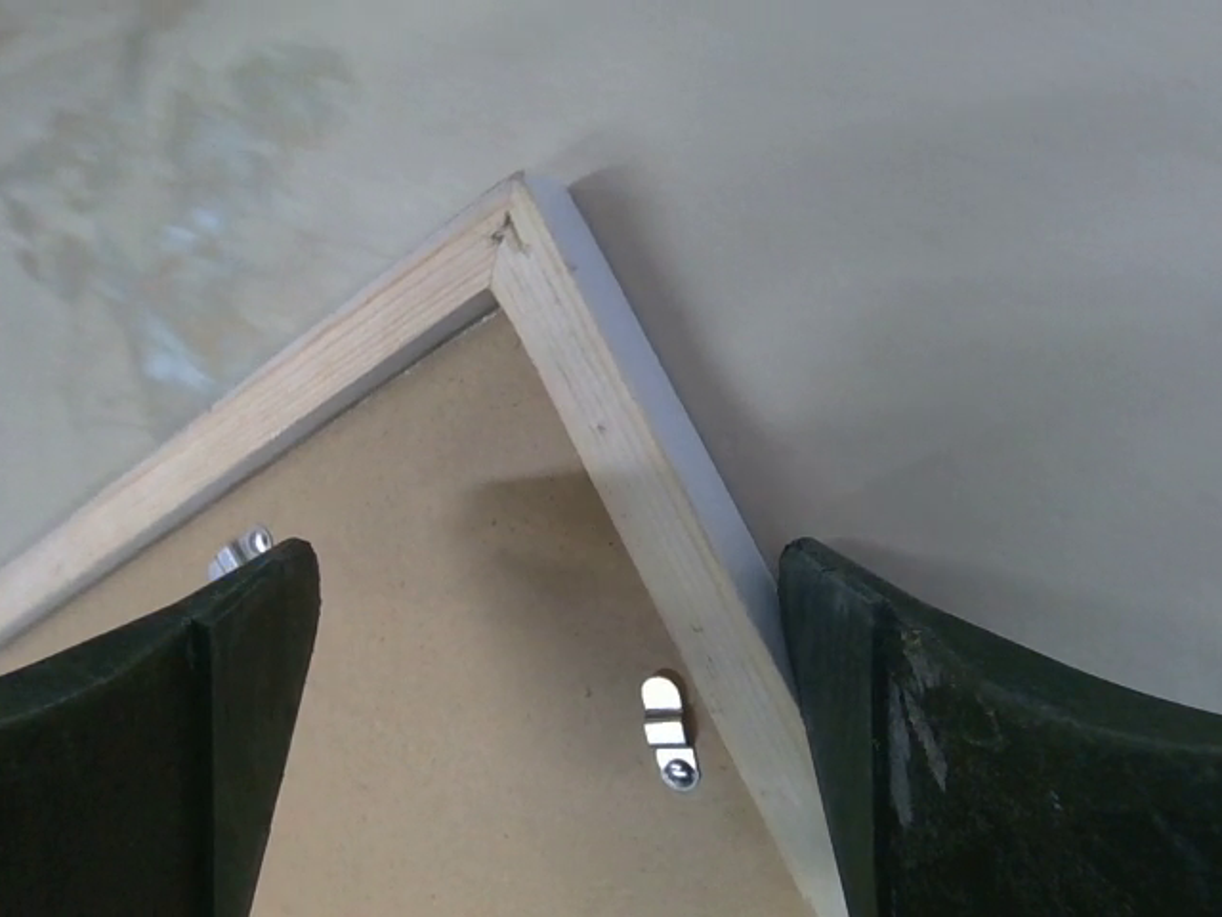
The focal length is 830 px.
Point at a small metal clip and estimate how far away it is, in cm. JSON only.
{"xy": [667, 730], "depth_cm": 16.2}
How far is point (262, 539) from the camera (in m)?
0.203
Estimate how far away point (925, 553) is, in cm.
14.2
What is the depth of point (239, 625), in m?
0.112
